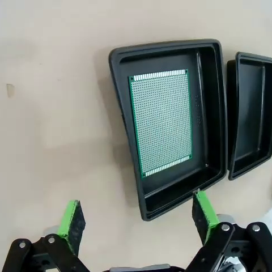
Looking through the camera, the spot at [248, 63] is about 278 mm away.
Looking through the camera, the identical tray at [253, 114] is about 315 mm away.
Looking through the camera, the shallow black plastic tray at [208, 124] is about 261 mm away.
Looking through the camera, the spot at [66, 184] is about 200 mm away.
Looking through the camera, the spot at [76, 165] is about 200 mm away.
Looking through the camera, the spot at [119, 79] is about 165 mm away.
